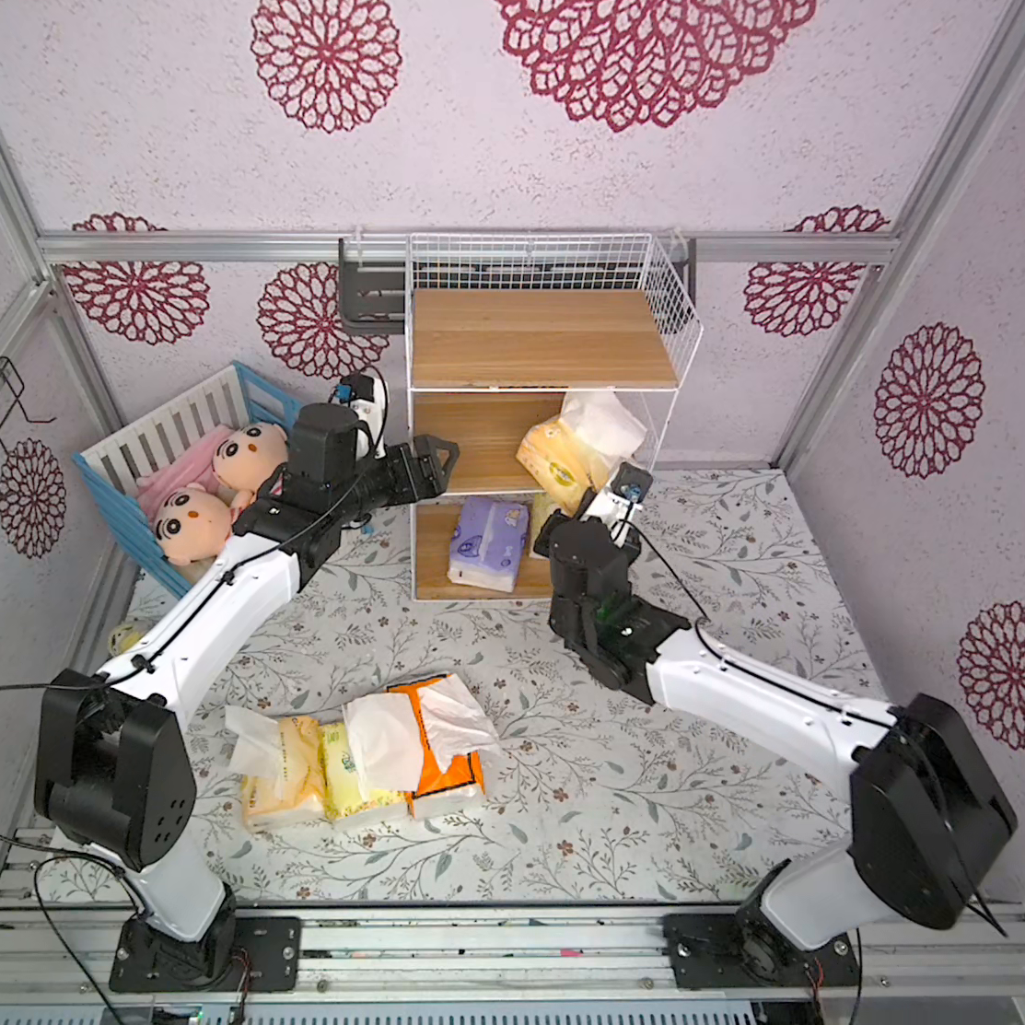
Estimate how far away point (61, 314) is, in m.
1.009
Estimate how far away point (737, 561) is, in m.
1.119
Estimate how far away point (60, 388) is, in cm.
105.1
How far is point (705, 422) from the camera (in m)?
1.237
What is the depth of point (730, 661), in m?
0.557
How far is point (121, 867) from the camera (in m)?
0.493
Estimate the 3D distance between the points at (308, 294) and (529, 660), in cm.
63.6
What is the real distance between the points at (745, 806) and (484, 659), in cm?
38.0
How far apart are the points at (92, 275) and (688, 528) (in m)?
1.010
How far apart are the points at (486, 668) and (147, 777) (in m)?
0.607
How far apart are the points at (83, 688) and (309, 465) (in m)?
0.266
